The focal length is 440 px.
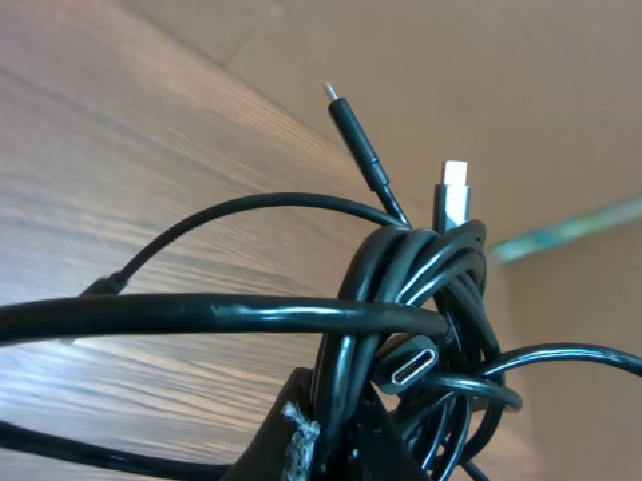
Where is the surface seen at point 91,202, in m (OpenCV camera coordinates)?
(-0.205, -0.034, 0.397)

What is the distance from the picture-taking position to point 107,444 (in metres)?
0.337

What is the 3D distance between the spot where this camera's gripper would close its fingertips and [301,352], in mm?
413

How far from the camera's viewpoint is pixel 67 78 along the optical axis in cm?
42.3

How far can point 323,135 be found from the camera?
2.208ft

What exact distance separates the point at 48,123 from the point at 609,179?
2.688 ft

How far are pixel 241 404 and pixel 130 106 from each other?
32.4 cm

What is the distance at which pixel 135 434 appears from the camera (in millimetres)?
352

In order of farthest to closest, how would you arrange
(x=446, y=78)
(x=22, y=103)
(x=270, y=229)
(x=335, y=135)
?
(x=335, y=135), (x=446, y=78), (x=270, y=229), (x=22, y=103)

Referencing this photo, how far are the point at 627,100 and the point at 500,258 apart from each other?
0.455 m

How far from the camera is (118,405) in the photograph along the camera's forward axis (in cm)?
35.2

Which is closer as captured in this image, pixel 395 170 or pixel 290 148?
pixel 290 148

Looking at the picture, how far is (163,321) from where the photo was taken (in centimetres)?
6.5

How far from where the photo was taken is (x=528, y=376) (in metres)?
0.848

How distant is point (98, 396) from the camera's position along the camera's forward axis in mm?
345

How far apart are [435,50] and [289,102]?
209mm

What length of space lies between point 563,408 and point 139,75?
0.864m

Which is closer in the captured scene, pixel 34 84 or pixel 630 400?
pixel 34 84

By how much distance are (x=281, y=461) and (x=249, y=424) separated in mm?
396

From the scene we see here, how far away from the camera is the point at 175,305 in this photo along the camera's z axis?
65 millimetres

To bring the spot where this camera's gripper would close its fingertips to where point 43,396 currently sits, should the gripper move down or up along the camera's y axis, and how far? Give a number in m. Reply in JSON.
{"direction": "down", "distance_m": 0.079}

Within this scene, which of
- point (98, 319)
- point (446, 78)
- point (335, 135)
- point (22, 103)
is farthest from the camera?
point (335, 135)

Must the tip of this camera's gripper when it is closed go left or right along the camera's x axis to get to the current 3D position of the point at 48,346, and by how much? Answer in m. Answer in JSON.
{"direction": "left", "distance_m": 0.208}

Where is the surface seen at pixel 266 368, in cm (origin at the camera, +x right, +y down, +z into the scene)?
(-5.6, 13.3, 45.7)

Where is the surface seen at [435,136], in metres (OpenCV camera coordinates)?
(0.177, -0.160, 0.664)

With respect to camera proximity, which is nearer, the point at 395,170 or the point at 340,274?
the point at 340,274

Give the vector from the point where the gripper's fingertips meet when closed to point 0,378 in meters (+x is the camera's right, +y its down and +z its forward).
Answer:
(-0.226, 0.063, 0.214)
